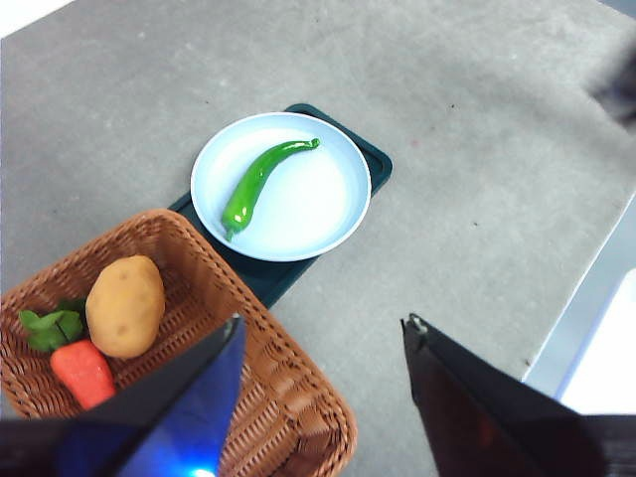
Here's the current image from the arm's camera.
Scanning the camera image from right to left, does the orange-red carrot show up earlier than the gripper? No
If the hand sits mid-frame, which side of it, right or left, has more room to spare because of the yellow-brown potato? Right
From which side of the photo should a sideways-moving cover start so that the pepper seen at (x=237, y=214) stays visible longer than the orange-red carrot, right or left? Left
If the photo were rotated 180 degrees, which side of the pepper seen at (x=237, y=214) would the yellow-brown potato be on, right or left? Right
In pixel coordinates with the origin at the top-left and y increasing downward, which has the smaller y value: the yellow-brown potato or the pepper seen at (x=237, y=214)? The pepper
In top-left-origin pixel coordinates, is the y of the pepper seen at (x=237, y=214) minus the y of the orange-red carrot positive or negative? Negative
